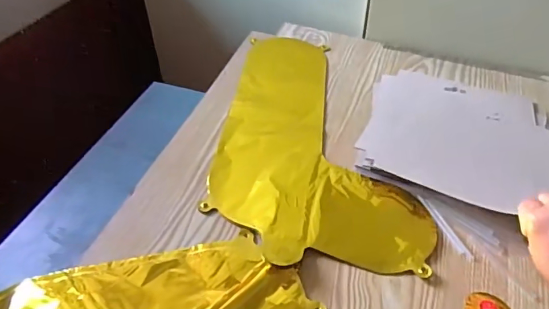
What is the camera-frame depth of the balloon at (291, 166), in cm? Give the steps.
Opposite edges: (285, 38), (285, 266)
Actual span parallel to the image plane ≈ 29.0 cm
Span in pixels = 266 − 38 = 228 px
Focal length ≈ 450 px
Depth = focal length × actual span / span in pixels = 450 × 29.0 / 228 = 57.2 cm
